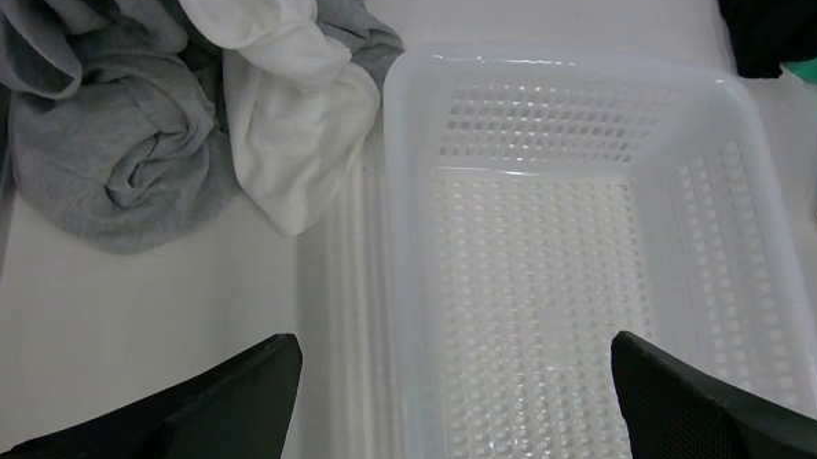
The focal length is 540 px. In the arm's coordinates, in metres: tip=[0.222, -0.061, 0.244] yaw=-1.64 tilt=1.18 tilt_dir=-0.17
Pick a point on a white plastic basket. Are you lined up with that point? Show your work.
White plastic basket: at (582, 197)
Spot straight below the gripper: (372, 401)
Gap right in the picture ~ 0.163 m
Gap up in the picture ~ 0.166 m
Picture right, in the arm's axes = (cos(yaw), sin(yaw)) = (cos(-1.64), sin(-1.64)) = (-0.069, -0.998)
Picture up, in the arm's axes = (-sin(yaw), cos(yaw)) = (0.998, -0.069)
Move = gap right * picture right + gap up * picture up = 0.163 * (-0.069, -0.998) + 0.166 * (0.998, -0.069) = (0.154, -0.174) m
New position = tip + move = (0.222, -0.061) + (0.154, -0.174) = (0.376, -0.235) m
Length of the move = sqrt(0.154**2 + (-0.174)**2) = 0.232 m
Lined up (within 0.02 m)? 0.232 >= 0.02, so no
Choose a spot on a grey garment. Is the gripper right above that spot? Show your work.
Grey garment: at (124, 162)
Spot straight below the gripper: (372, 401)
Gap right in the picture ~ -0.163 m
Gap up in the picture ~ 0.135 m
Picture right, in the arm's axes = (cos(yaw), sin(yaw)) = (cos(-1.64), sin(-1.64)) = (-0.069, -0.998)
Picture up, in the arm's axes = (-sin(yaw), cos(yaw)) = (0.998, -0.069)
Move = gap right * picture right + gap up * picture up = -0.163 * (-0.069, -0.998) + 0.135 * (0.998, -0.069) = (0.146, 0.153) m
New position = tip + move = (0.222, -0.061) + (0.146, 0.153) = (0.368, 0.092) m
Length of the move = sqrt(0.146**2 + 0.153**2) = 0.211 m
Lined up (within 0.02 m)? 0.211 >= 0.02, so no
